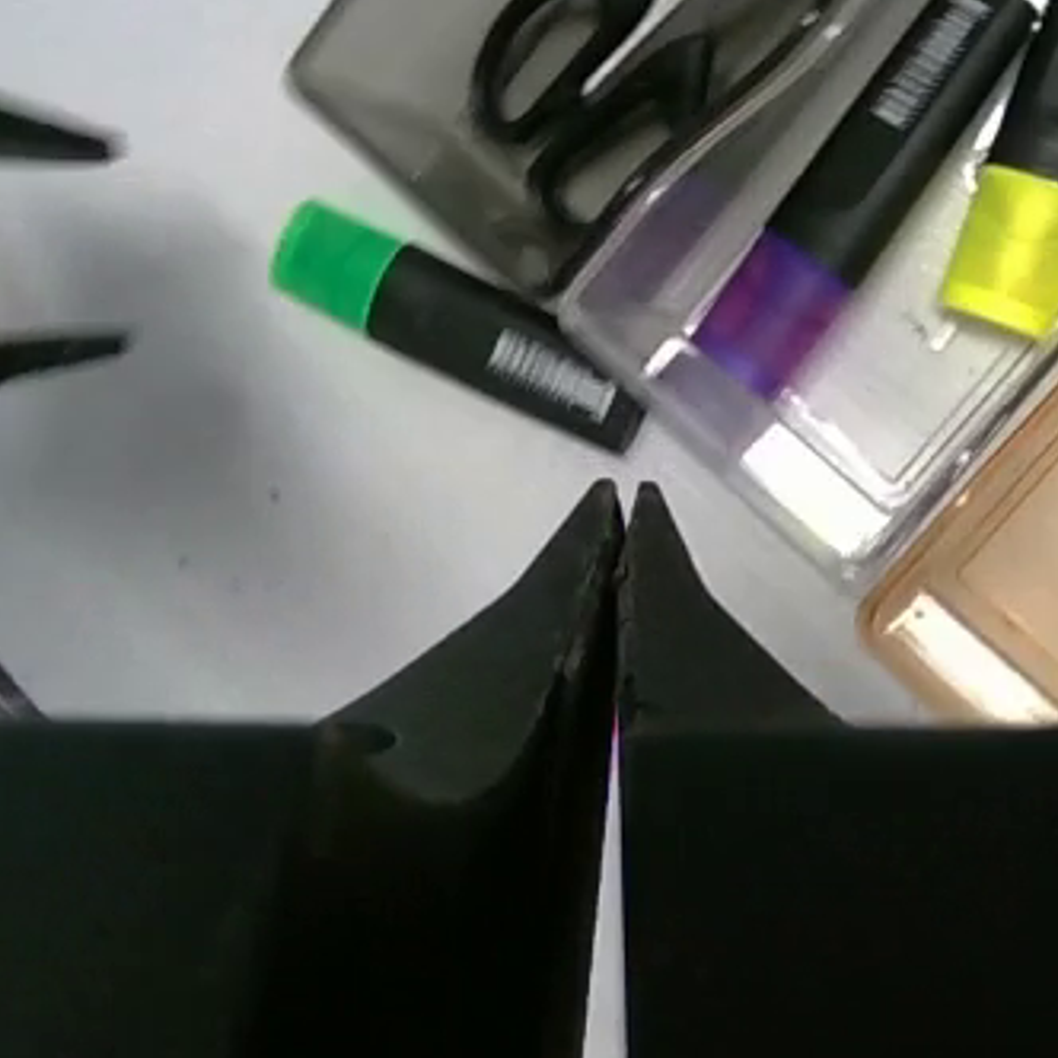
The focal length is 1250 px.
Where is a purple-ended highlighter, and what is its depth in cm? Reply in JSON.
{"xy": [826, 234], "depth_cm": 27.7}
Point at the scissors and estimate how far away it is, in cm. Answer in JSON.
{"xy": [645, 68], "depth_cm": 28.7}
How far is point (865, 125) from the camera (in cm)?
27.6
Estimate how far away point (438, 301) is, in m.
0.309
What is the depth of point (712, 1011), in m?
0.030
